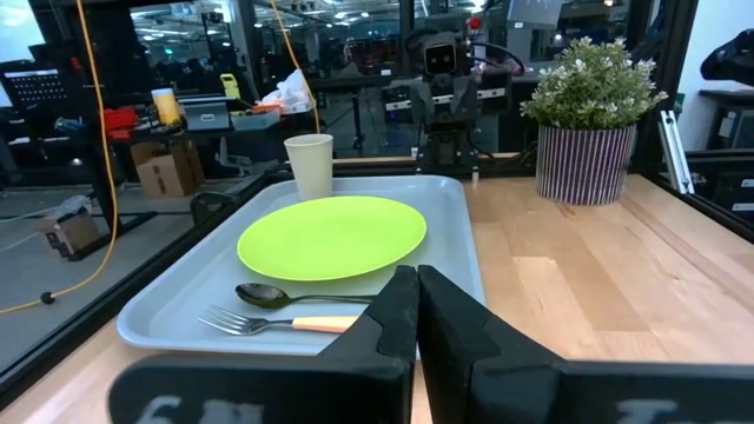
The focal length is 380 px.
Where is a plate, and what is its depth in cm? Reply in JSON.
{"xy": [331, 237], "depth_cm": 53.7}
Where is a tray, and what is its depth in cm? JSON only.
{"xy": [158, 323], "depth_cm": 38.6}
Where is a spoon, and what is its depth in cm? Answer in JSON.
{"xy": [260, 295], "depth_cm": 39.0}
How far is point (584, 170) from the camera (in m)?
0.56
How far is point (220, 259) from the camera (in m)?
0.50
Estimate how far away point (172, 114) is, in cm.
222.3
